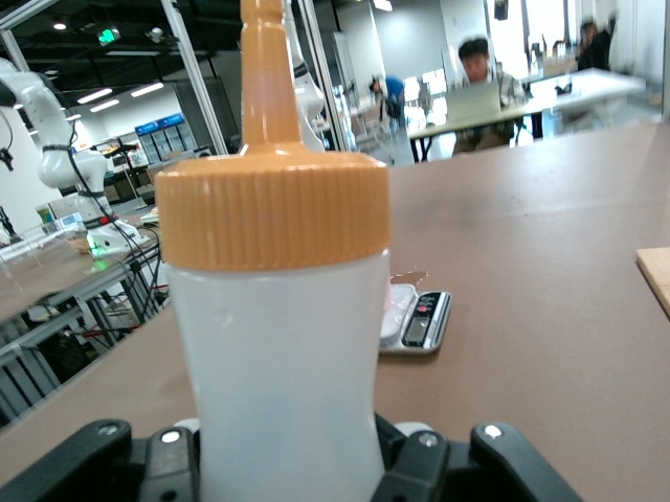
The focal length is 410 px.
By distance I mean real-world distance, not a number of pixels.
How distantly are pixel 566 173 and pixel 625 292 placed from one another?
0.634m

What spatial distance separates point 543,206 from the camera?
2.917 feet

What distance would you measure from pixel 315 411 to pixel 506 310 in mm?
544

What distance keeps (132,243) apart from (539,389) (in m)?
1.524

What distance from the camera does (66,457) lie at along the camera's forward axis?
91 millimetres

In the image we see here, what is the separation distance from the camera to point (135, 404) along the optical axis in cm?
58.4

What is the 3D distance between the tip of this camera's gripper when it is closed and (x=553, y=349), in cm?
40.9

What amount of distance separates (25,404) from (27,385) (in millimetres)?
56

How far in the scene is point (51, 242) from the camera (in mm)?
2027

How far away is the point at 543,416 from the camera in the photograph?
0.390 meters

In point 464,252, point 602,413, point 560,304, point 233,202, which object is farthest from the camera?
point 464,252

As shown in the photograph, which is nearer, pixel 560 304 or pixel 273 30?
pixel 273 30

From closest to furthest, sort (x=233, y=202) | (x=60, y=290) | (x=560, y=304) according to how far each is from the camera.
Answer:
(x=233, y=202), (x=560, y=304), (x=60, y=290)

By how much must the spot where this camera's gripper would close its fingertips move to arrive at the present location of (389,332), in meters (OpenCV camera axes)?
(0.079, 0.044, 0.365)

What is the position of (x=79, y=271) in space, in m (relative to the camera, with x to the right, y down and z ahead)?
(-0.943, 0.068, 1.465)

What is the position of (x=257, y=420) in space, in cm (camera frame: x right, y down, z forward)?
(-1.7, 3.4, 8.3)

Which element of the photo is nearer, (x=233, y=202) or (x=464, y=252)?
(x=233, y=202)

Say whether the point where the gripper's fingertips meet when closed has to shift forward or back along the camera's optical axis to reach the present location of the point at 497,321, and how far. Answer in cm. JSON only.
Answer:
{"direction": "forward", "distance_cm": 38.6}

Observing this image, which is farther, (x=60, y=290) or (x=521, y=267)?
(x=60, y=290)

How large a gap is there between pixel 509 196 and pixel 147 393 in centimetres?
89.3

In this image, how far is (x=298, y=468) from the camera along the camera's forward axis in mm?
85

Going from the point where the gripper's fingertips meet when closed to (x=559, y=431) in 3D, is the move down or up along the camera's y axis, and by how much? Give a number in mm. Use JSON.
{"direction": "down", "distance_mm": 106}

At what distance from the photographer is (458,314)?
59.0cm

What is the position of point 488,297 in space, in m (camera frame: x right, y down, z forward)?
(0.227, 0.068, 0.611)

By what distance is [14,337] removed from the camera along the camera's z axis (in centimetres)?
121.7

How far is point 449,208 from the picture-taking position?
103.8cm

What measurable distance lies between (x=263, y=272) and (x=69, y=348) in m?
1.590
